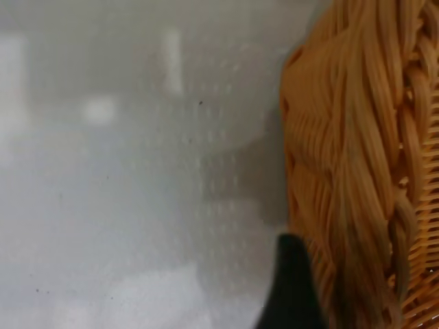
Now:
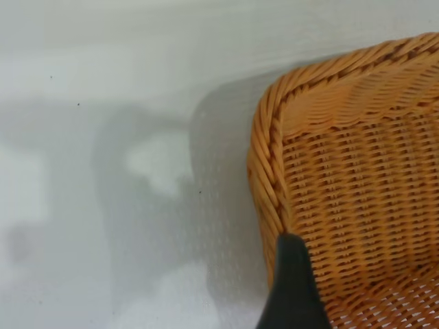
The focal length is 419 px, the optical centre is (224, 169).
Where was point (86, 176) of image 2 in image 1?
out of view
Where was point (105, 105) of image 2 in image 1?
out of view
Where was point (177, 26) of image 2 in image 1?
out of view
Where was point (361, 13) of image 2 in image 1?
out of view
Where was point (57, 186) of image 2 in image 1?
out of view
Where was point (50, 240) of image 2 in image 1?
out of view
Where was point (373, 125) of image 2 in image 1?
out of view
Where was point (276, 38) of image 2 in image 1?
out of view
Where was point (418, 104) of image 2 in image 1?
out of view
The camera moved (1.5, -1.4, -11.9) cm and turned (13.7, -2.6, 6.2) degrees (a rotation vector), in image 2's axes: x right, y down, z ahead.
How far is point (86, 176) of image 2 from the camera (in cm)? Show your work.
In image 1: out of view, so can't triangulate
Depth ≈ 23.4 cm
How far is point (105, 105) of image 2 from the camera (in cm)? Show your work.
In image 1: out of view, so can't triangulate
Depth ≈ 23.8 cm
